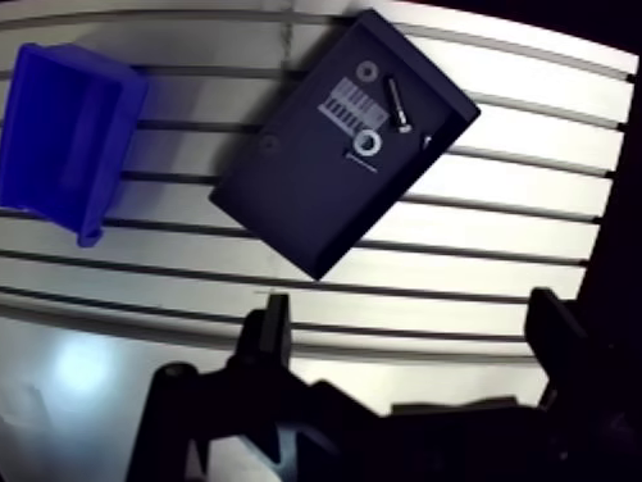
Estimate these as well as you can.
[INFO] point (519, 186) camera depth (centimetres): 43.6
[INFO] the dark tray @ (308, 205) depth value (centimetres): 44.3
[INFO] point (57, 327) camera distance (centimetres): 50.0
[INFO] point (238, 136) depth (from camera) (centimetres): 42.2
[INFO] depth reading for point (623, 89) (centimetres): 39.1
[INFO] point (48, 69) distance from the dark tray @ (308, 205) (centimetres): 26.6
